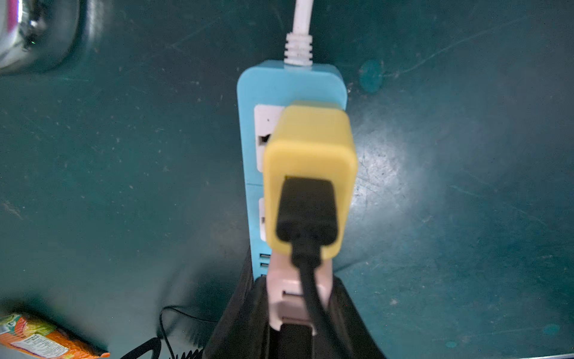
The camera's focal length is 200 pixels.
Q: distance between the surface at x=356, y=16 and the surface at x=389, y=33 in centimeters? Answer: ~1.9 cm
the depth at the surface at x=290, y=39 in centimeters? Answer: Depth: 8.8 cm.
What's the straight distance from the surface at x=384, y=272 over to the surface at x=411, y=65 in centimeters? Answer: 15.7 cm
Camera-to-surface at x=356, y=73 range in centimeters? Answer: I'd estimate 11.2 cm.
